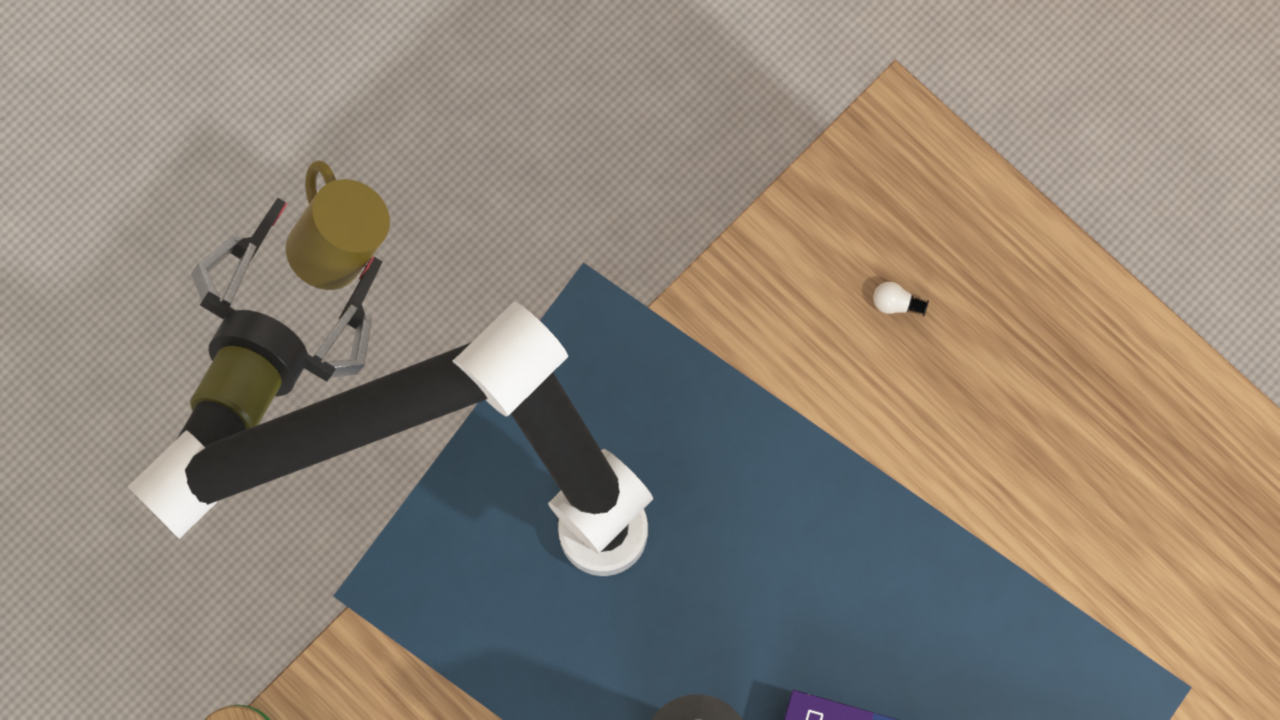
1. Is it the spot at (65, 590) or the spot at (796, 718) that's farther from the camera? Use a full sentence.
Ranking the spot at (65, 590) and the spot at (796, 718) by depth, the farther comes out as the spot at (65, 590).
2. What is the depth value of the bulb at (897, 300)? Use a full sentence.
Seen from the camera, the bulb at (897, 300) lies at a depth of 8.9 ft.
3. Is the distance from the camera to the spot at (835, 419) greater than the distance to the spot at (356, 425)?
yes
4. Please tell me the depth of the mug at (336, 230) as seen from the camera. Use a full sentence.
The depth at the mug at (336, 230) is 8.4 ft.
